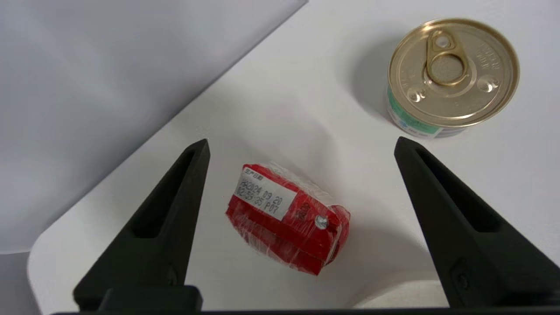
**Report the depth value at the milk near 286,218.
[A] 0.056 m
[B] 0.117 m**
B

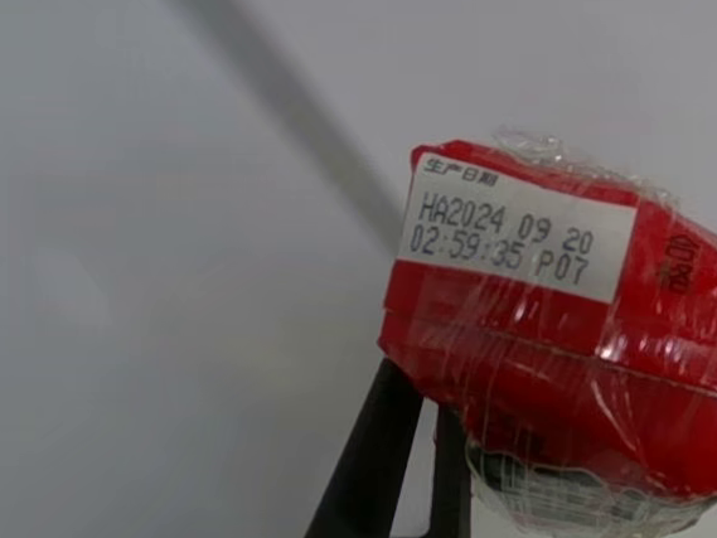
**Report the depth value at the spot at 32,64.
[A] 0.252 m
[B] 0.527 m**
B

